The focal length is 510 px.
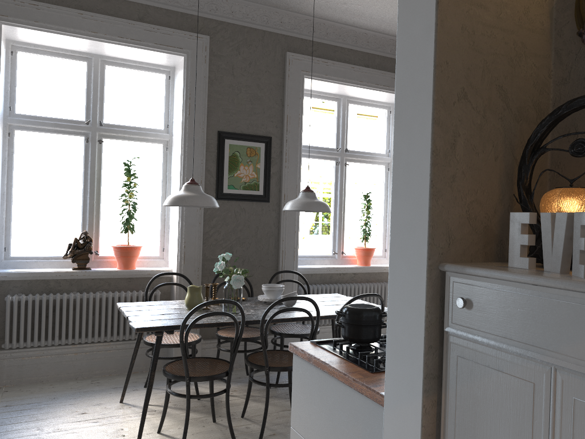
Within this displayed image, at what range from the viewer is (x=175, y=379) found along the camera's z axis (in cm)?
299

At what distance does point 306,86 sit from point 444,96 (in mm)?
4009

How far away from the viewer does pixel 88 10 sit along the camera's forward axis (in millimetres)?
4032

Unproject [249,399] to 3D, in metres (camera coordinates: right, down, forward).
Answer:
(-0.49, 1.38, 3.87)

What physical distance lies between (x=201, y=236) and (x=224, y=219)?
262 millimetres

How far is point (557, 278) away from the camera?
1.05 m

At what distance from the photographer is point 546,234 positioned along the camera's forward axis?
3.94 ft

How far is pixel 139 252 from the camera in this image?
442cm

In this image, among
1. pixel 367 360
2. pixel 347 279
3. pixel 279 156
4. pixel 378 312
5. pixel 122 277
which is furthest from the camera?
pixel 347 279

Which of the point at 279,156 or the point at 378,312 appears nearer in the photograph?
the point at 378,312

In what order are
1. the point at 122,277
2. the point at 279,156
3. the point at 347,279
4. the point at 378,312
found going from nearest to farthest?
the point at 378,312 < the point at 122,277 < the point at 279,156 < the point at 347,279

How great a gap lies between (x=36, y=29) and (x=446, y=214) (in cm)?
380

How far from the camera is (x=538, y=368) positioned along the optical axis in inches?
42.8

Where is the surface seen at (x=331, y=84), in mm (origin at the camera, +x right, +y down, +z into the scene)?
(174, -1364, 5107)

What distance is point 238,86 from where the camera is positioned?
15.1 ft

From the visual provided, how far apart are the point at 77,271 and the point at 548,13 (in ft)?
12.8

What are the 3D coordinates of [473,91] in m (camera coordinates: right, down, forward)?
(0.44, -0.36, 1.41)

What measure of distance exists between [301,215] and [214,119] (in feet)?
16.2

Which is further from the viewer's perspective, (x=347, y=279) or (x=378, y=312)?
(x=347, y=279)

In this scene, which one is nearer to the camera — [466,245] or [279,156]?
[466,245]

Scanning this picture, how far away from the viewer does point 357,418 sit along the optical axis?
67.9 inches

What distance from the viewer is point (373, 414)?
1.64 meters

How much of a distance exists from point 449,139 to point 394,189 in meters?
0.22
